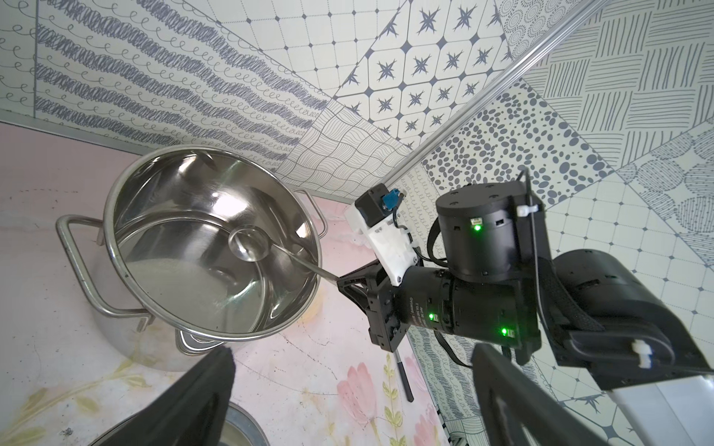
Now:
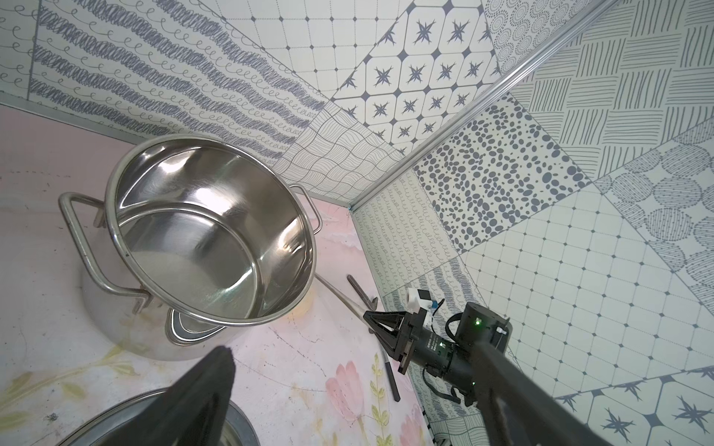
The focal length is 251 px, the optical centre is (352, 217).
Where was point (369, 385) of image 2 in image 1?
[381, 386]
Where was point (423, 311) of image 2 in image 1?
moved
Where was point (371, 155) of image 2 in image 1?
[377, 151]
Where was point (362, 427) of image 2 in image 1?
[374, 429]
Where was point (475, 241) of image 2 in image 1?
hidden
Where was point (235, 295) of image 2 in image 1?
[244, 301]
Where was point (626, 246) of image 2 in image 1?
[653, 239]
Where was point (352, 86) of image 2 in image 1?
[354, 83]
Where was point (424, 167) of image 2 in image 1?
[433, 161]
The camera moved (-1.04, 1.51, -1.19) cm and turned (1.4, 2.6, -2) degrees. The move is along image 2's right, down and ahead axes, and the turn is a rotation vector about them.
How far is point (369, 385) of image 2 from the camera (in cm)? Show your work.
Same point in image 1: (381, 386)
Lens distortion: small, but non-square pixels can throw off triangulation
Estimated depth: about 57.8 cm
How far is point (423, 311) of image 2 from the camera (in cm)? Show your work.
Same point in image 1: it moved, so can't triangulate
Estimated depth: about 43.8 cm
